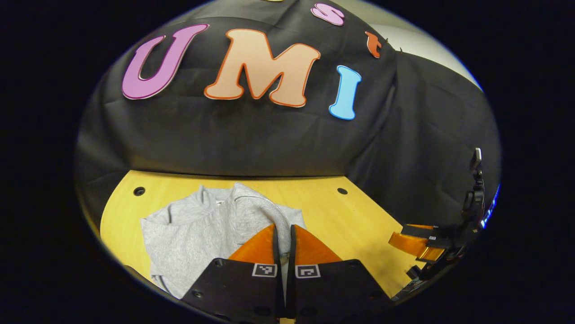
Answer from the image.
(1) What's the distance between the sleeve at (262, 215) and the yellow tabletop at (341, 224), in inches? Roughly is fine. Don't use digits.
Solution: Fourteen inches.
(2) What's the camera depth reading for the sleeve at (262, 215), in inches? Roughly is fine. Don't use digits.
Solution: Six inches.
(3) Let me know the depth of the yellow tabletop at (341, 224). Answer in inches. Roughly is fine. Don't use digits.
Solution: Sixteen inches.
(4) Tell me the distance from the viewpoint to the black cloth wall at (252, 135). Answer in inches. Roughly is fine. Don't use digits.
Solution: Seventeen inches.
